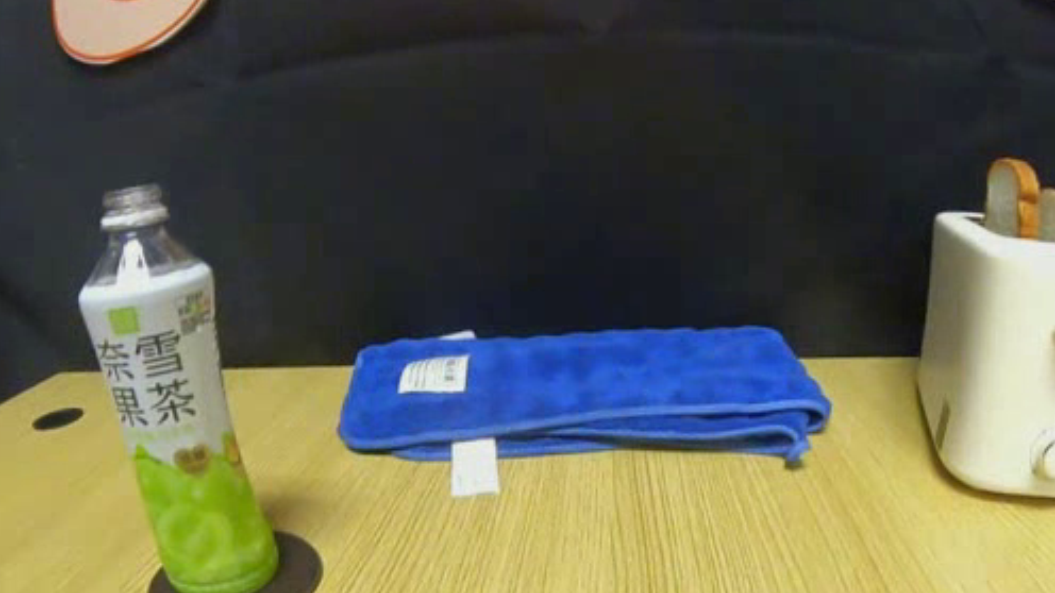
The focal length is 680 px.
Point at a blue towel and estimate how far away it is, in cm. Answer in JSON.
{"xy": [694, 390], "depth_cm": 51.2}
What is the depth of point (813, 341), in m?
0.61
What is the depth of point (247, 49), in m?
0.54
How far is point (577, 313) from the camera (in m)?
0.64
